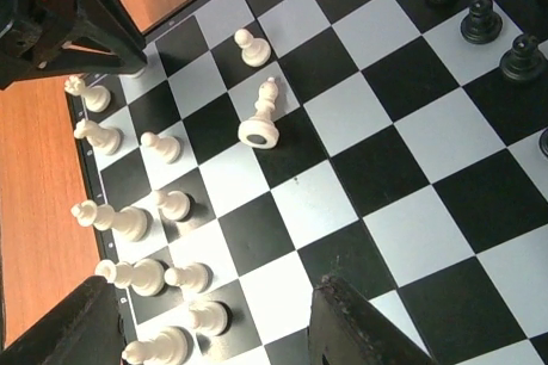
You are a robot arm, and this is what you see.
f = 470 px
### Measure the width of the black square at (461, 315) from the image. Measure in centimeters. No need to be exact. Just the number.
3

